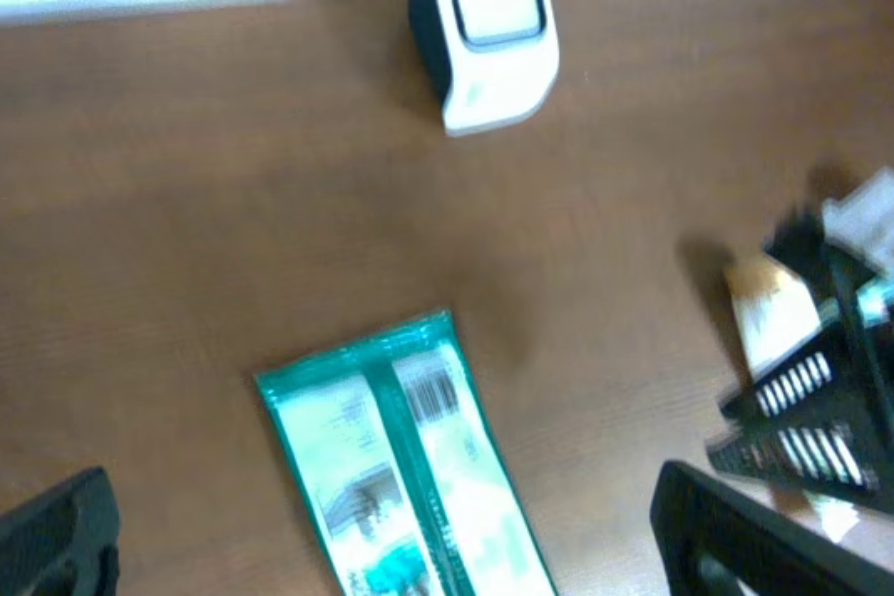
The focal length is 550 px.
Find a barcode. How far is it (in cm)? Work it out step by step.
Pixel: (429, 387)
Edge pixels: (408, 403), (454, 388)
Size in the image = sqrt((454 - 408)^2 + (403 - 388)^2) = 48 px
Physical size ≈ 3.4 cm
Depth = focal length * physical size / size in the image = 550 * 3.4 / 48 = 39.0 cm
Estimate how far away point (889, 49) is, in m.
0.584
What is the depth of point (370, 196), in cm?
41.0
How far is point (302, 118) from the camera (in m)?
0.413
